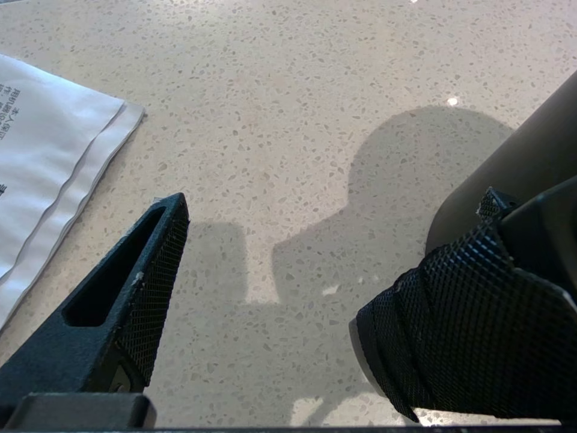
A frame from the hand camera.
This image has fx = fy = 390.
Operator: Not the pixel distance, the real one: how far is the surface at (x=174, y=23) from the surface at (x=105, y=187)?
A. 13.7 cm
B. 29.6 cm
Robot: A
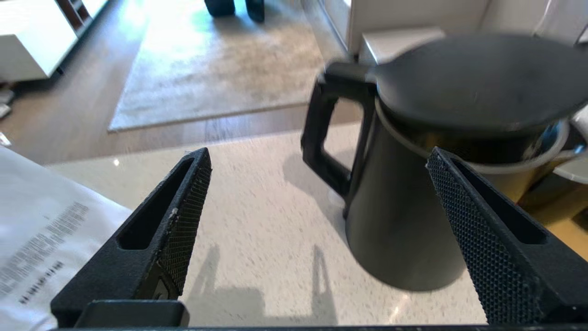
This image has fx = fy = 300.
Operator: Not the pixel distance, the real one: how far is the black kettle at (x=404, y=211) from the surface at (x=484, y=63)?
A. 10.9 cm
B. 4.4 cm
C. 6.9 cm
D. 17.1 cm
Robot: A
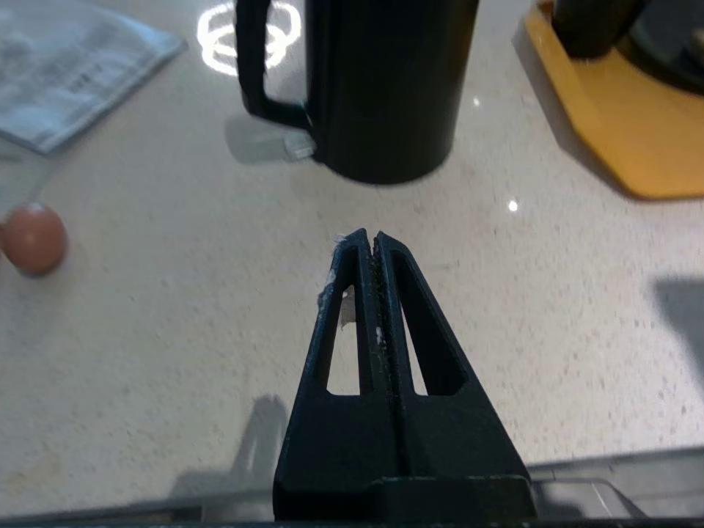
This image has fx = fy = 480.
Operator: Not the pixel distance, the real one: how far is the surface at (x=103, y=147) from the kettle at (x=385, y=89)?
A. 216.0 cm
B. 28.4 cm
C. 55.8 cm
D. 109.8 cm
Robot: B
